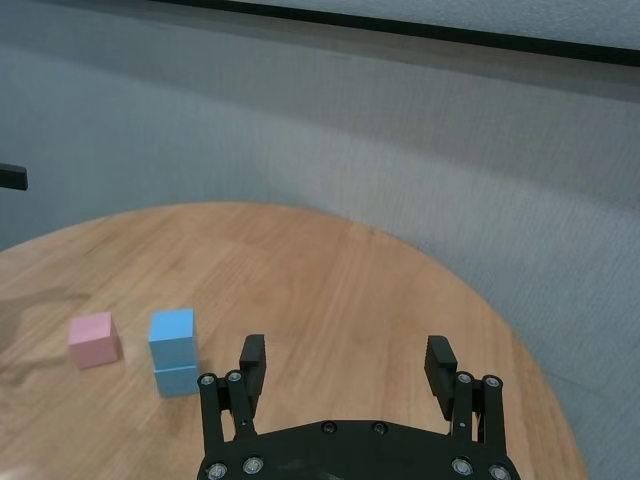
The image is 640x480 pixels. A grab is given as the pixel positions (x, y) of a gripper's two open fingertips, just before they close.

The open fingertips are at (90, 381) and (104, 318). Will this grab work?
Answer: Yes

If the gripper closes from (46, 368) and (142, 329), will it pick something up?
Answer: Yes

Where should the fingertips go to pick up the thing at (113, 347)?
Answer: [[61, 355], [132, 339]]

